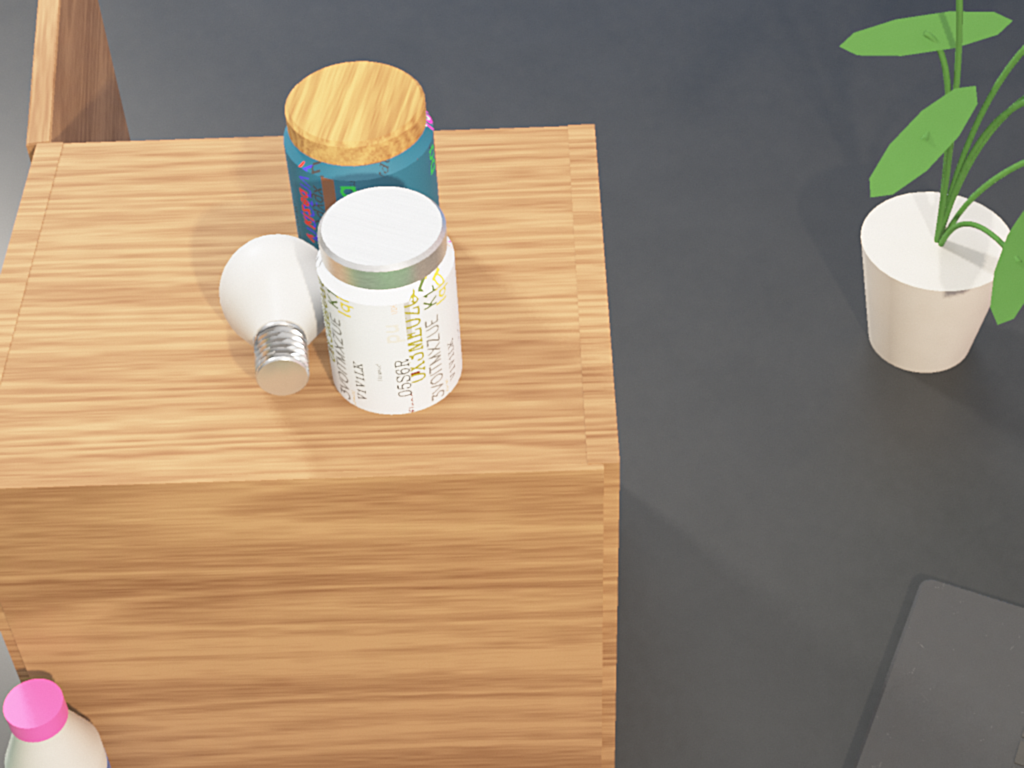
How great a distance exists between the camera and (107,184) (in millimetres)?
983

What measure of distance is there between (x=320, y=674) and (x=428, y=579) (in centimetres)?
10.0

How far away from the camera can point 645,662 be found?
1.096 meters

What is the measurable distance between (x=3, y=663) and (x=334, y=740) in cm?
25.5

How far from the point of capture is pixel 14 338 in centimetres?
89.9

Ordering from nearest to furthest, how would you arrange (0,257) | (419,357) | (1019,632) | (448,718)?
(419,357), (448,718), (1019,632), (0,257)

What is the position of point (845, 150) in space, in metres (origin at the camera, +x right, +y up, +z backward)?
(0.270, 0.189, -1.440)

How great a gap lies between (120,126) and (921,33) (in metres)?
0.590

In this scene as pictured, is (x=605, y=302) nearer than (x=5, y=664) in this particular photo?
Yes

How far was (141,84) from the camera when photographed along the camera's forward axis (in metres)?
1.534

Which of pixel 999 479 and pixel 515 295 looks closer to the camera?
pixel 515 295

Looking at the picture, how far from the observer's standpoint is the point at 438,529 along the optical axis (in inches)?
33.61

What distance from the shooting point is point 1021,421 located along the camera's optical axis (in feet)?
4.025

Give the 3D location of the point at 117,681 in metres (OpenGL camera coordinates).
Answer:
(-0.208, -0.157, -0.940)

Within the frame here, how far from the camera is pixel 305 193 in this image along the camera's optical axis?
2.882 feet

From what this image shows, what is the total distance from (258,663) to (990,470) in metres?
0.534

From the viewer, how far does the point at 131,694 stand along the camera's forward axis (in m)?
0.948

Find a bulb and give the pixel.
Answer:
(275, 308)
